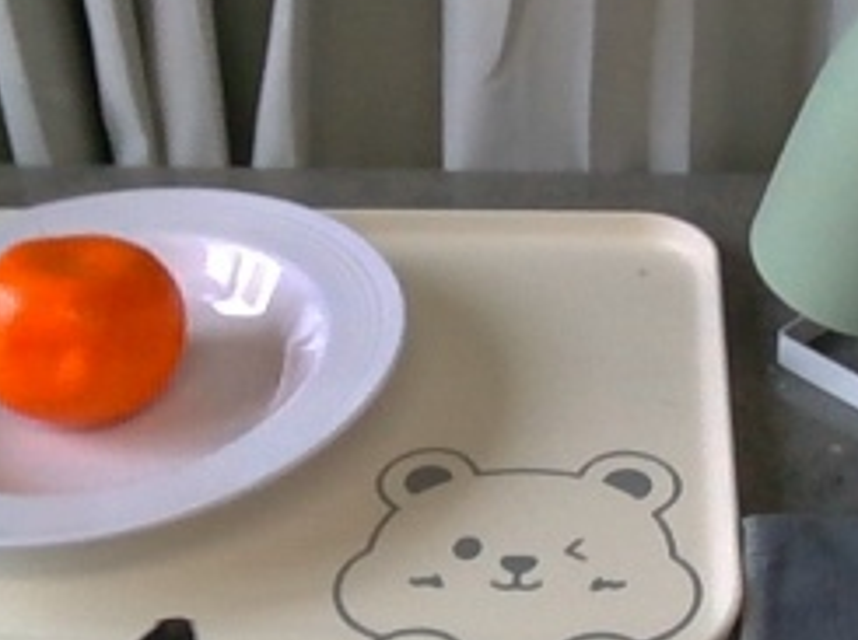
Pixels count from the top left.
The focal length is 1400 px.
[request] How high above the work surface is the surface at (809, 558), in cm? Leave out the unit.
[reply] 1.7
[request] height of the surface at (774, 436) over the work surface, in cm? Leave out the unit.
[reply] 0.0
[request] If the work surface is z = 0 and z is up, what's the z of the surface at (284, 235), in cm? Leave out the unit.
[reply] 3.6
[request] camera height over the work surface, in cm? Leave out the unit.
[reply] 30.7
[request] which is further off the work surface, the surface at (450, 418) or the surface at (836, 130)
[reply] surface at (836, 130)
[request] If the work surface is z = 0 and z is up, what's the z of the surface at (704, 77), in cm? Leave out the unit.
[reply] 4.8
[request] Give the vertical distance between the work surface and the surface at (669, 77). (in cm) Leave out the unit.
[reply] 5.1
